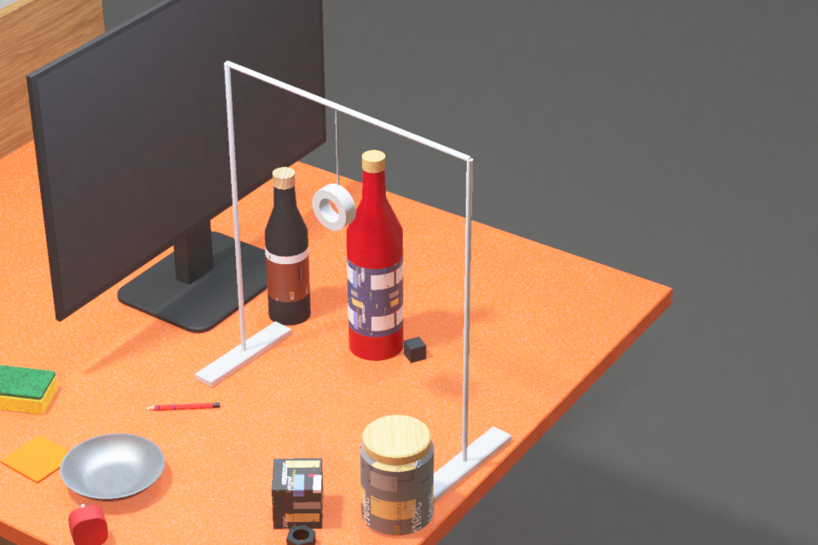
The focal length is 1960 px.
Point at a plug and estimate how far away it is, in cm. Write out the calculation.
Position in the image: (88, 525)
Endpoints: (69, 524), (106, 524)
Apparent size = 106 - 69 = 37 px
Physical size ≈ 4.4 cm
Depth = focal length × physical size / apparent size = 1960 × 4.4 / 37 = 233.1 cm
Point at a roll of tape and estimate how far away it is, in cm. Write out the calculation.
Position in the image: (341, 203)
Endpoints: (322, 188), (345, 225)
Apparent size = √((345 - 322)² + (225 - 188)²) = 44 px
Physical size ≈ 5.4 cm
Depth = focal length × physical size / apparent size = 1960 × 5.4 / 44 = 240.5 cm
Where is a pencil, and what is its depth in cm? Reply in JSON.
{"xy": [185, 406], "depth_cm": 259.0}
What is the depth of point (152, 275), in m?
2.846
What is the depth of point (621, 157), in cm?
467.8
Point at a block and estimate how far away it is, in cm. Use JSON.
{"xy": [415, 349], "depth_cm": 267.0}
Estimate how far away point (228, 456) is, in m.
2.511
